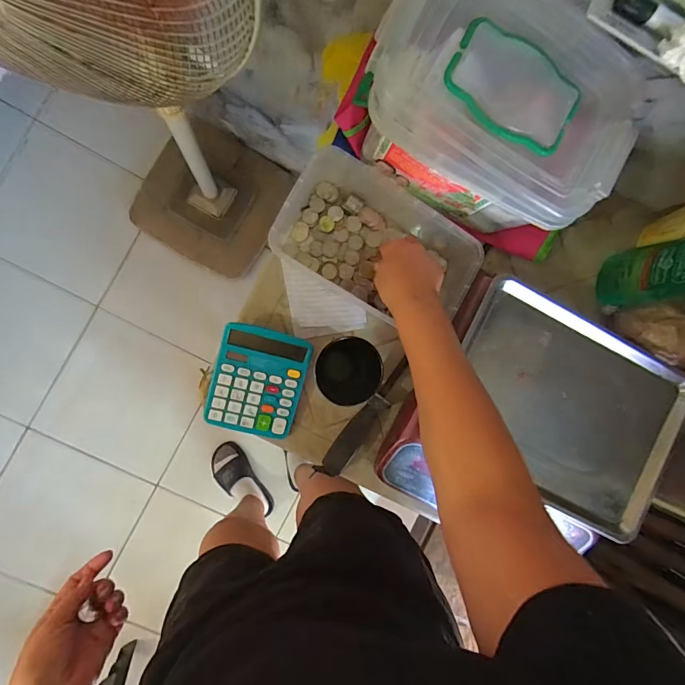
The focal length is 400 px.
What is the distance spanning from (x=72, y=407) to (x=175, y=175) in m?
0.73

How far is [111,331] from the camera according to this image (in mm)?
1158

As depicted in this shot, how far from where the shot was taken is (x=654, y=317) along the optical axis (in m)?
0.55

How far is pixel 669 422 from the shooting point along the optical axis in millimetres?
528

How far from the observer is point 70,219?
1.31 metres

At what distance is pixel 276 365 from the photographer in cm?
53.8

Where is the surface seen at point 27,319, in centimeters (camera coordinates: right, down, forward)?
(-104.3, -7.6, 132.7)

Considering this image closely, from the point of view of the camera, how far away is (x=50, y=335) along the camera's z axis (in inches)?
54.58

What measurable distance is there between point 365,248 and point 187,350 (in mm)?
795

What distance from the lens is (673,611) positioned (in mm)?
642

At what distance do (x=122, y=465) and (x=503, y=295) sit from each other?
3.829ft

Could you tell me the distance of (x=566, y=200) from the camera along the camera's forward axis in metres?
0.44

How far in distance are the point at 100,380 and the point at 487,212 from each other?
44.95 inches

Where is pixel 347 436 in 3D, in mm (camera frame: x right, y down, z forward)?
(7, 132, 564)

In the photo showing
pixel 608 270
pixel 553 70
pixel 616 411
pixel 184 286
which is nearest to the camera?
pixel 553 70

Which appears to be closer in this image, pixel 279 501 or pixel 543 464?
pixel 543 464

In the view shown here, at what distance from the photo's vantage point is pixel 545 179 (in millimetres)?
430

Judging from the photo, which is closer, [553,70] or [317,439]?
[553,70]

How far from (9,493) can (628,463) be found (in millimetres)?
1464

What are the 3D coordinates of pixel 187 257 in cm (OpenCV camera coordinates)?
(-44.5, -24.4, 115.1)

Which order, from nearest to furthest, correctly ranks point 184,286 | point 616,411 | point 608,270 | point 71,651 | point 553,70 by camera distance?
1. point 71,651
2. point 553,70
3. point 616,411
4. point 608,270
5. point 184,286

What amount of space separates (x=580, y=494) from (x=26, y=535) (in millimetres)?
1411

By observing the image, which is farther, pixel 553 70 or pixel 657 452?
pixel 657 452
